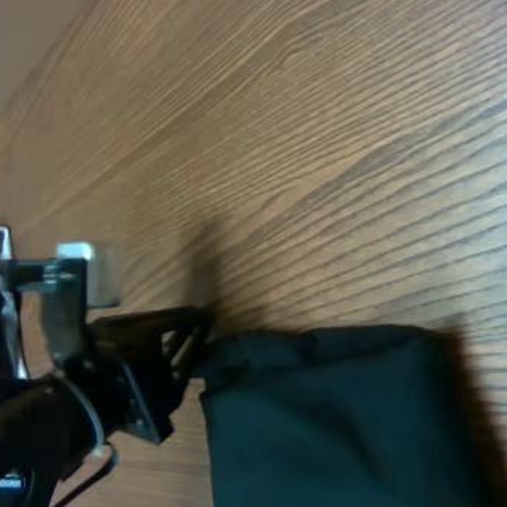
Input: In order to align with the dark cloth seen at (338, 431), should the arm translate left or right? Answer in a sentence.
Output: To line up with the dark cloth seen at (338, 431), the gripper must shift right.
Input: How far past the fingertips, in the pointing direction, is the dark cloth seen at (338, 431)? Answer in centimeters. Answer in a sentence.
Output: Looking down the gripper's axis, the fingertips are behind the dark cloth seen at (338, 431) by 12.9 cm.
